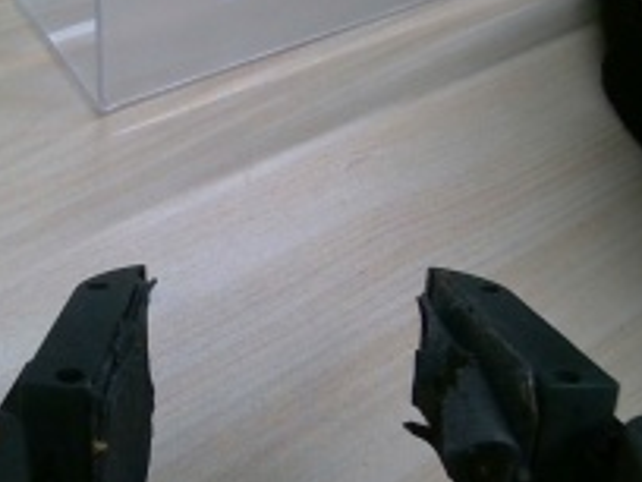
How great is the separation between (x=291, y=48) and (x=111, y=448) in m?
0.17

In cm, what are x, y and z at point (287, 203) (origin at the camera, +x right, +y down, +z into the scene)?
(-0.9, -1.0, 18.2)

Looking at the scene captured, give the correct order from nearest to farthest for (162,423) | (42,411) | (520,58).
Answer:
(42,411) < (162,423) < (520,58)

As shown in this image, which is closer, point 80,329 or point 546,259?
point 80,329

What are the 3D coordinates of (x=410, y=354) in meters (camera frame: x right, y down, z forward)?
(0.021, 0.027, 0.164)

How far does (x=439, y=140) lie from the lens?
0.21m

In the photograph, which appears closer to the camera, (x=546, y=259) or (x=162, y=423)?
(x=162, y=423)

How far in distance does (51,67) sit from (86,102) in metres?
0.02

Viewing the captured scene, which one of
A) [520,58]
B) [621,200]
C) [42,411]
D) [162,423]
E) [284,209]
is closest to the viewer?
[42,411]

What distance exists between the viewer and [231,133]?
0.19 m

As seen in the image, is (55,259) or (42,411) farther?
(55,259)

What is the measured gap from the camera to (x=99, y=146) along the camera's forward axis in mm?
178

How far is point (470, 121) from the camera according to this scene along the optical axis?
21.7 cm

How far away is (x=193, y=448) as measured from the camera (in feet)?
0.45

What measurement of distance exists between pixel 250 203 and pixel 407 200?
44mm

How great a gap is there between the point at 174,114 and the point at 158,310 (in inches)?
2.48

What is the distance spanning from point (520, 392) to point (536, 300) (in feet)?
0.36

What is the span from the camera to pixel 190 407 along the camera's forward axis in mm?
143

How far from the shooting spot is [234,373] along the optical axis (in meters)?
0.15

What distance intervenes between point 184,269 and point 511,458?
10.3cm

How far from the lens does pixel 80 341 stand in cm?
8.0

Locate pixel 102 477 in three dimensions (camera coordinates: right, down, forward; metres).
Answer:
(-0.024, 0.026, 0.071)

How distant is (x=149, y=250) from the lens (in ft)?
0.54
